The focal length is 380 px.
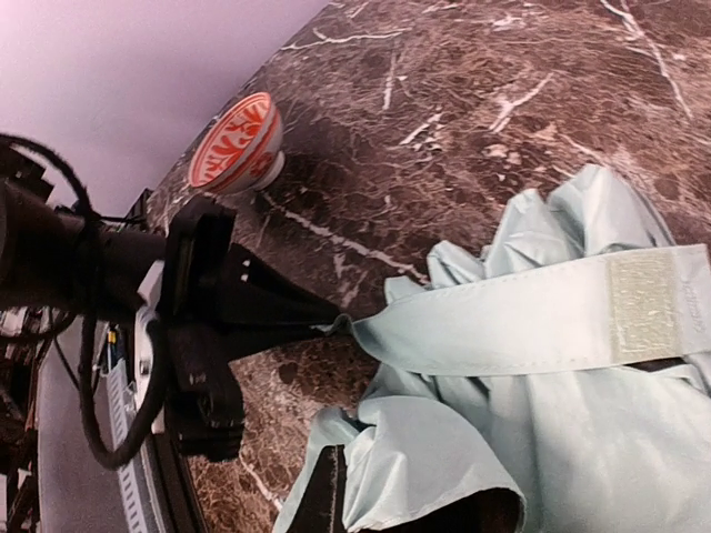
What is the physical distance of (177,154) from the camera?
0.64m

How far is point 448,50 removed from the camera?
300mm

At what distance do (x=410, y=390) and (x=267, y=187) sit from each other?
257 mm

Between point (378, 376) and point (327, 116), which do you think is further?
point (327, 116)

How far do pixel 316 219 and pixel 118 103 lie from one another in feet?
1.63

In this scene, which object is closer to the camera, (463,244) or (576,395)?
(576,395)

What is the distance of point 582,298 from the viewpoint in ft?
0.43

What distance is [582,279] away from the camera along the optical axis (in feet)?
0.44

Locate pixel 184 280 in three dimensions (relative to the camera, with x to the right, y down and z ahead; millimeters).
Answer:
(-78, 6, 175)

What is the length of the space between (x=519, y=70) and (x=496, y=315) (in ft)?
0.66

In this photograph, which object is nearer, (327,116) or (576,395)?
(576,395)

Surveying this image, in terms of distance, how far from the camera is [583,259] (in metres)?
0.13

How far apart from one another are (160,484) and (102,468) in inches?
5.63

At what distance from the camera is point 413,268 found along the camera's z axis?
0.741 feet

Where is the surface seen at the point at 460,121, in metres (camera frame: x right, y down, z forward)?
(0.083, -0.106, 0.254)

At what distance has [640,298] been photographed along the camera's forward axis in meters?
0.12

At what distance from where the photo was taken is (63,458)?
1.390ft
